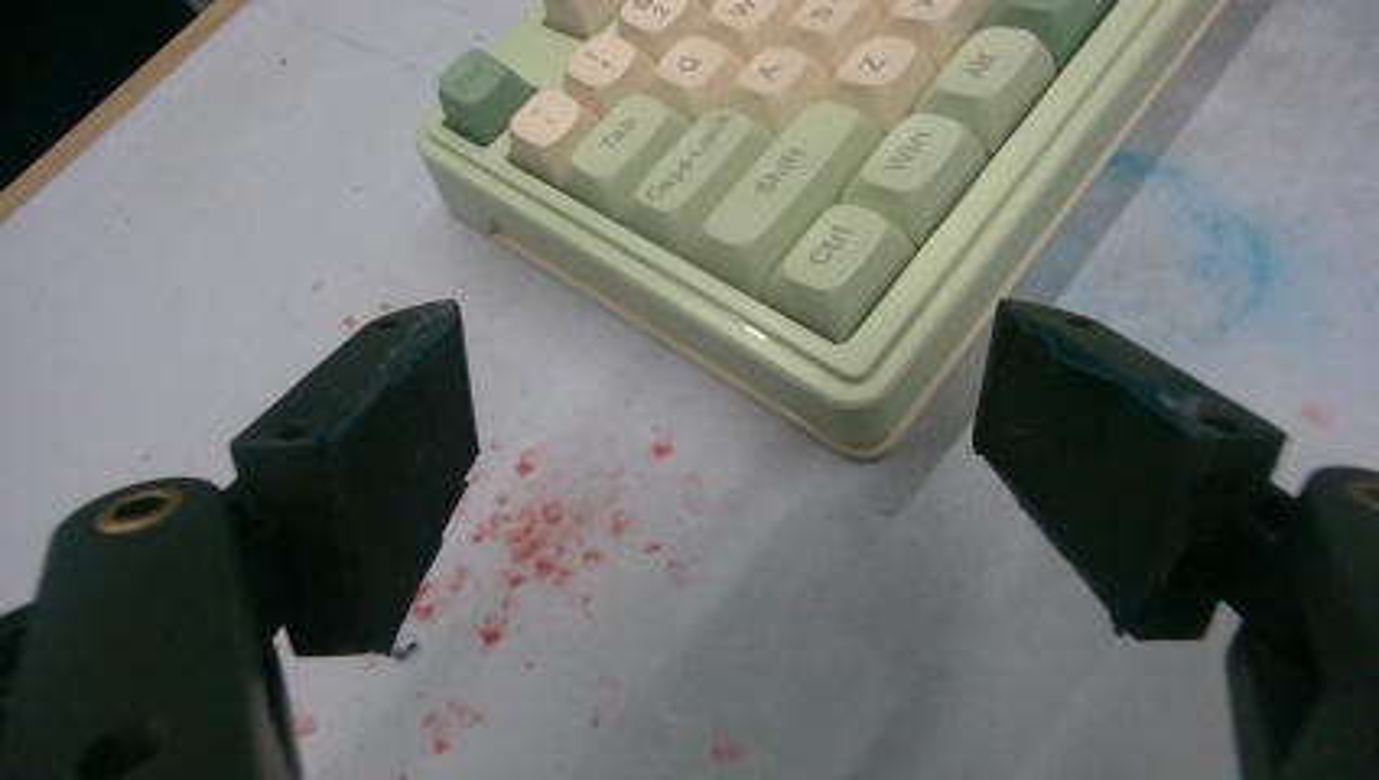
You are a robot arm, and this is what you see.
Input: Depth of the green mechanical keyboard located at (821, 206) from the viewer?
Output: about 13.1 cm
